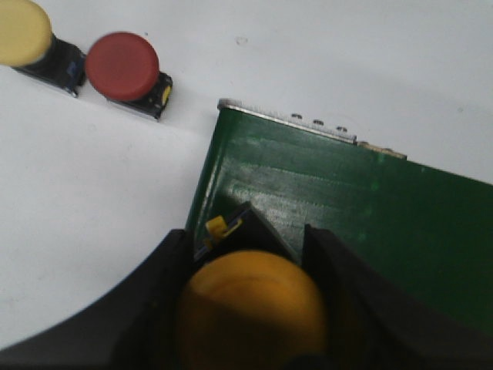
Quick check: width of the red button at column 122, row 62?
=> 0.038 m
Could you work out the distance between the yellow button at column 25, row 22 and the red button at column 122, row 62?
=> 0.054 m
